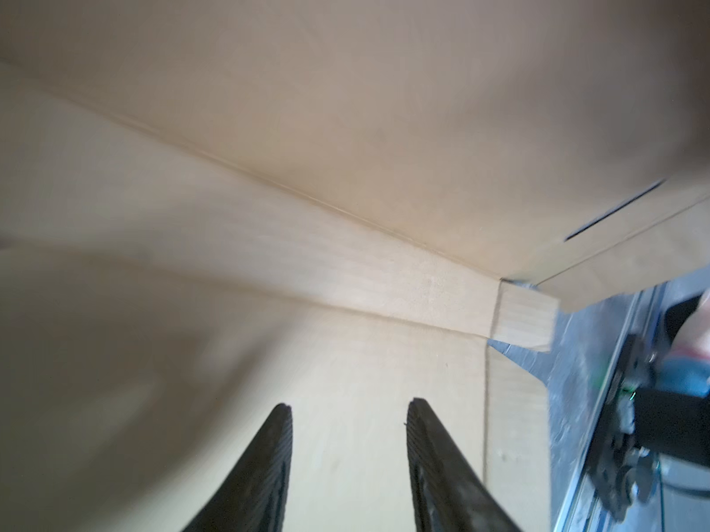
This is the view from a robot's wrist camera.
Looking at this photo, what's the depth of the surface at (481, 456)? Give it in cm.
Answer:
21.9 cm
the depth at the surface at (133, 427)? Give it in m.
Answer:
0.122 m
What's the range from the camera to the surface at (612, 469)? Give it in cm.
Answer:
30.7 cm
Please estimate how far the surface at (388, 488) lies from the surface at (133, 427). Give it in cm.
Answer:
13.1 cm
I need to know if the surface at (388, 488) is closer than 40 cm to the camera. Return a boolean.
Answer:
true
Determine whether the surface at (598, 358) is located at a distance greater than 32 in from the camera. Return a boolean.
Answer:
false
